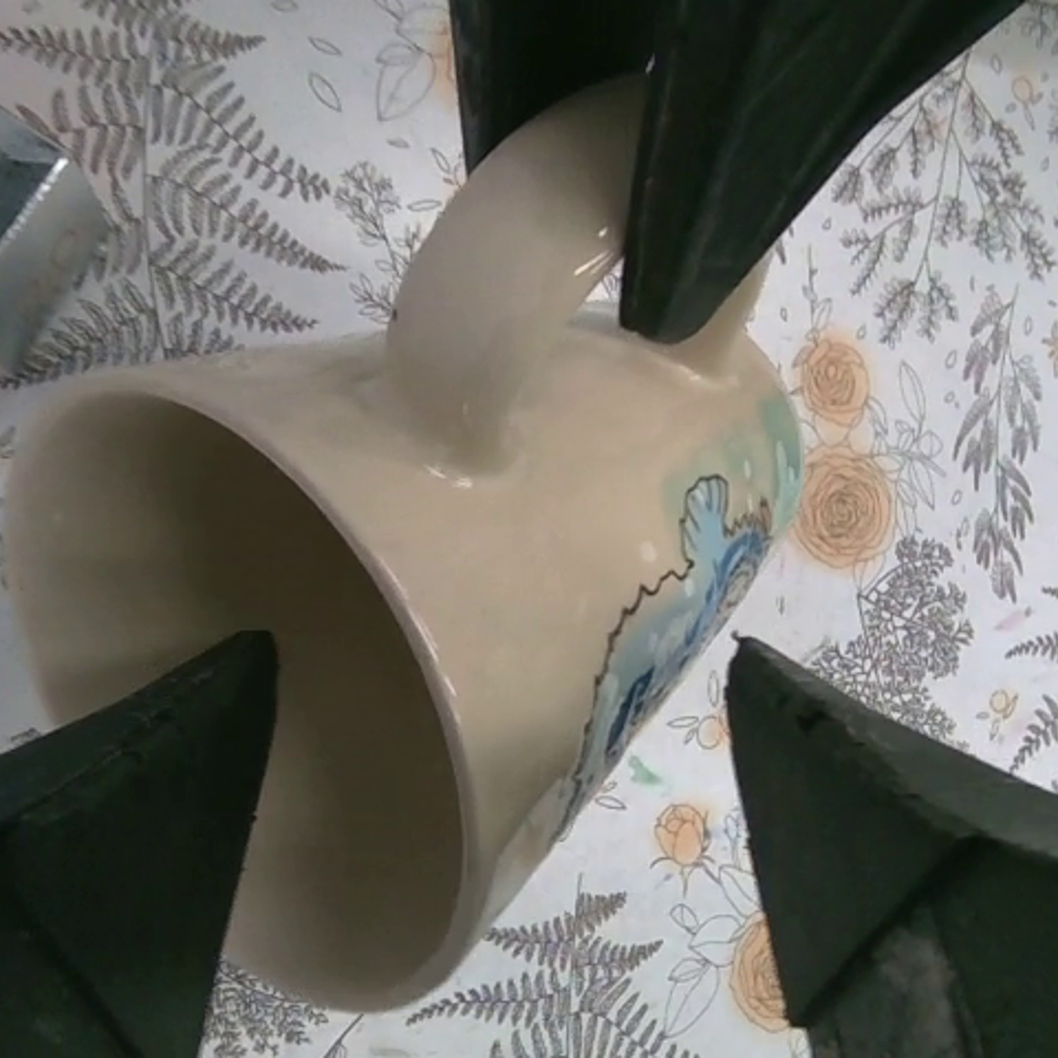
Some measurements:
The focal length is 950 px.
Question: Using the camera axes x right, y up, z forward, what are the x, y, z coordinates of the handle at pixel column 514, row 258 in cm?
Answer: (0.1, 2.8, 9.4)

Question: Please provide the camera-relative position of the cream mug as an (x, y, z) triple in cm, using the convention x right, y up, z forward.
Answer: (-0.4, 0.5, 10.8)

